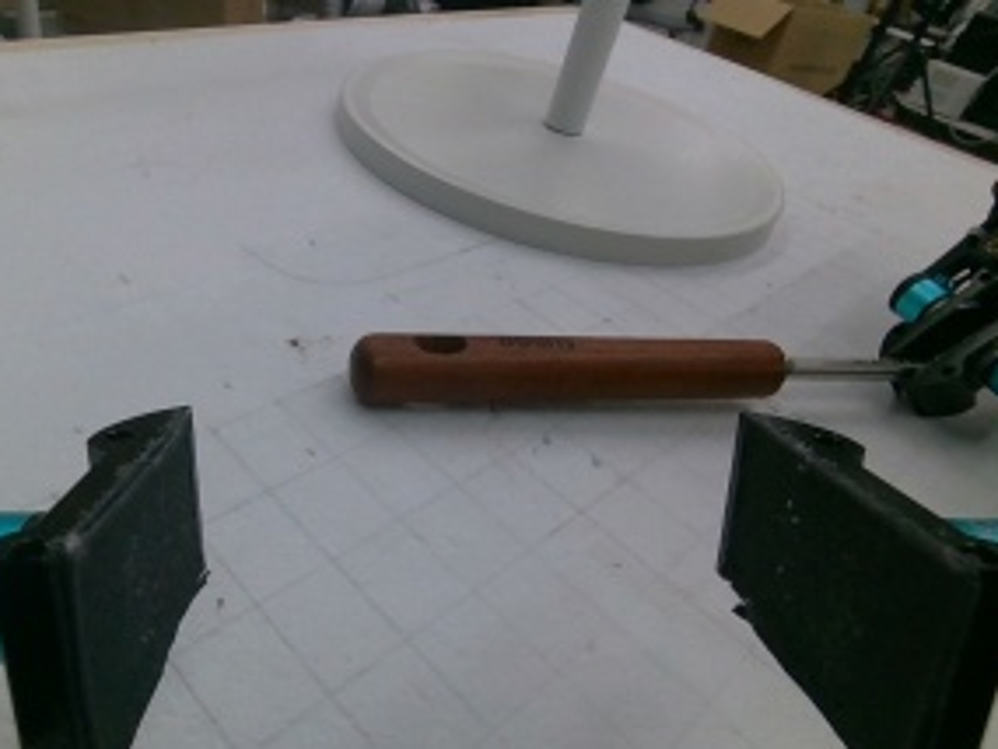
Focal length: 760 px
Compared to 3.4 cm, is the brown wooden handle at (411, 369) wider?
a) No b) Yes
a) No
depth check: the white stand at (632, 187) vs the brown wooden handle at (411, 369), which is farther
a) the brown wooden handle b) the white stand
b) the white stand
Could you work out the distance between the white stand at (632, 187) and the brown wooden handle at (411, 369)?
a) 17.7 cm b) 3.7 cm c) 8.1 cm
a) 17.7 cm
